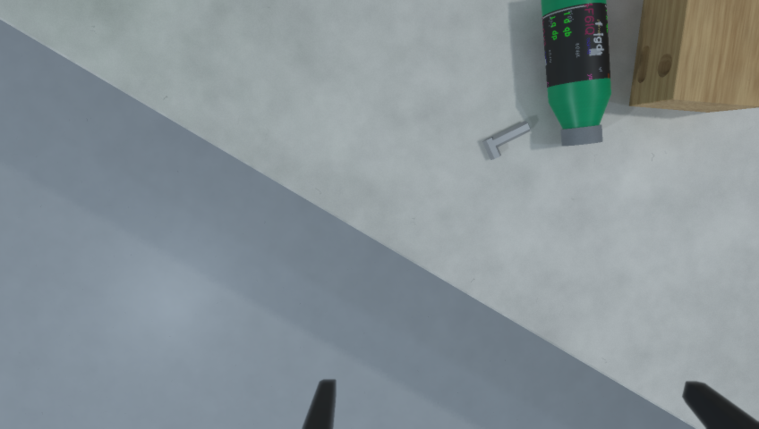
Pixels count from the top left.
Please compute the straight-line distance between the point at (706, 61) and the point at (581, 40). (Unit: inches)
3.4
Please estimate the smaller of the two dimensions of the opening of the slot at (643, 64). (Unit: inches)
0.5
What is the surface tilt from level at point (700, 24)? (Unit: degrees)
0
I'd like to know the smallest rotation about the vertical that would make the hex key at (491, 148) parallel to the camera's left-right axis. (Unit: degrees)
26
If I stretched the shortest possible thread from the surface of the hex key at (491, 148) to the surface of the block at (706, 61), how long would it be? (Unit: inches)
3.4
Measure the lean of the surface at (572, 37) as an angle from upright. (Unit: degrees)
61
